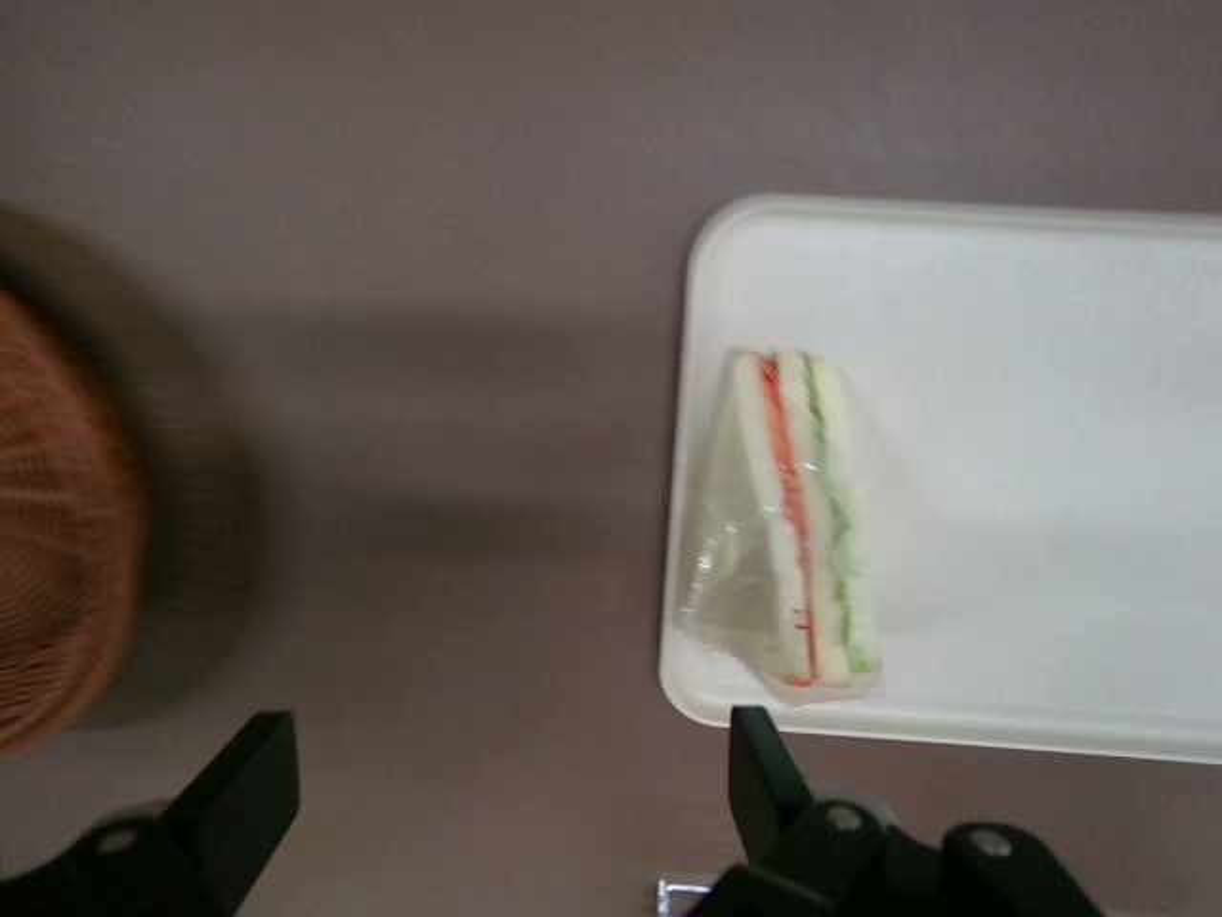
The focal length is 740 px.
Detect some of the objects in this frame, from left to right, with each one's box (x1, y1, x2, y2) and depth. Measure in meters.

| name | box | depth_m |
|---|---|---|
| brown wicker basket | [0, 288, 147, 758] | 0.375 |
| white tray | [661, 197, 1222, 762] | 0.344 |
| clear plastic object | [680, 352, 880, 705] | 0.295 |

